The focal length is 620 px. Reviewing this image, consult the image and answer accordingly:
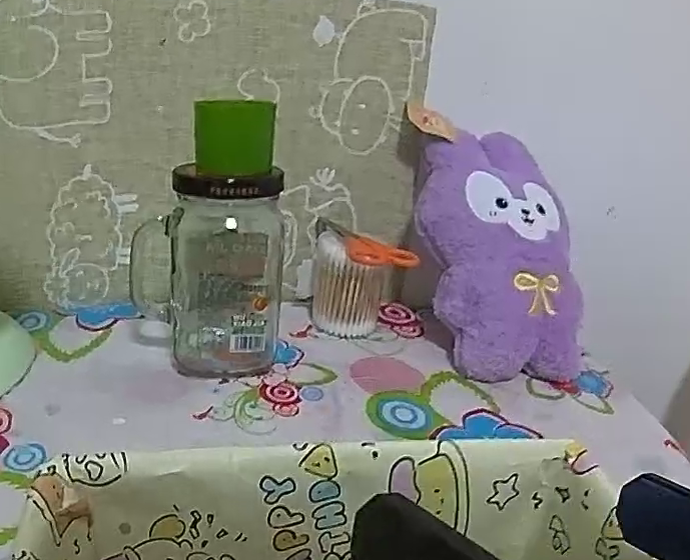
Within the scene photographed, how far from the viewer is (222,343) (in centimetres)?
40.0

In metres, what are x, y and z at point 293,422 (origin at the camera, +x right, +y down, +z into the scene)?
(-0.031, 0.088, 0.374)

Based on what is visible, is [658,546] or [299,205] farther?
[299,205]

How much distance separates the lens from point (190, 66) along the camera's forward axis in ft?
1.550

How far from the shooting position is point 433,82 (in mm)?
531

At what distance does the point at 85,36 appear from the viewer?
0.438 meters

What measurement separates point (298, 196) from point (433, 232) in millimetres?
120

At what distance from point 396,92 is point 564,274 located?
0.672 ft

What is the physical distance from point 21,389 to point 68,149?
8.10 inches

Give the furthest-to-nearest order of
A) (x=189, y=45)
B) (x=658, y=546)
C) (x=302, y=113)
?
(x=302, y=113) > (x=189, y=45) > (x=658, y=546)

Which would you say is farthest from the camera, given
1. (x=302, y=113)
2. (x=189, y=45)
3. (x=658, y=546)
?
(x=302, y=113)

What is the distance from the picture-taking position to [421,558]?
85 millimetres

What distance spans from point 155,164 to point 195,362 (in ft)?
0.610

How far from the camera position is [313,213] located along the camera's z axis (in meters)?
0.544

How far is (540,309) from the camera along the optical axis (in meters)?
0.463

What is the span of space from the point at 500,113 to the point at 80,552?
1.696ft

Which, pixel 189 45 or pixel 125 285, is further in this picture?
pixel 125 285

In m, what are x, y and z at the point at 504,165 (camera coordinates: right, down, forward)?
(0.138, -0.105, 0.521)

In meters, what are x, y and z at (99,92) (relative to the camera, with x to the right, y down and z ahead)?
(-0.185, -0.162, 0.458)

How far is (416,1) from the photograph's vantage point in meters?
0.501

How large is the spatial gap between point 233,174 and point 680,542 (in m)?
0.321

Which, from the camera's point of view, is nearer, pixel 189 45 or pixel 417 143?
pixel 189 45

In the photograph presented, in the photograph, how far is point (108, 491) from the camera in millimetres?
170
